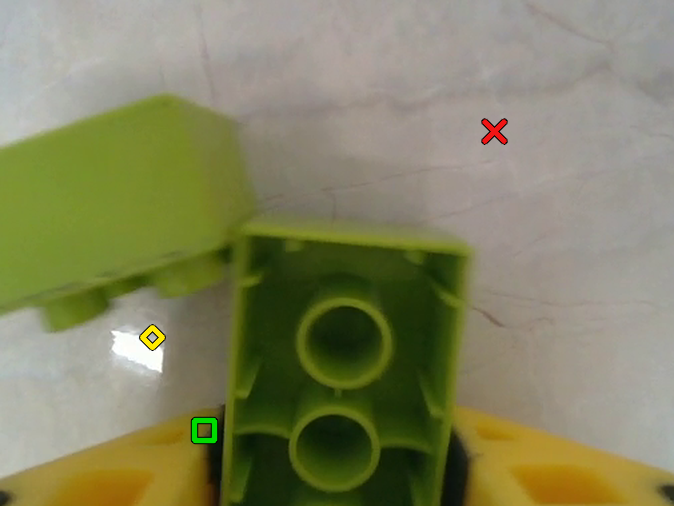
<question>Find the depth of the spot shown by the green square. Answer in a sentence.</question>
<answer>The distance between the lens and the spot shown by the green square is 8.0 cm.</answer>
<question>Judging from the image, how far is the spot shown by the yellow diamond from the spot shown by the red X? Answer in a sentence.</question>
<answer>The Euclidean distance from the spot shown by the yellow diamond to the spot shown by the red X measures 7.1 cm.</answer>
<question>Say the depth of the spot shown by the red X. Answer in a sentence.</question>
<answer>The distance between the lens and the spot shown by the red X is 8.9 cm.</answer>
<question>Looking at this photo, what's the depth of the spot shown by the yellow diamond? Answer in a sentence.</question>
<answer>Relative to the camera, the spot shown by the yellow diamond sits at a depth of 9.6 cm.</answer>
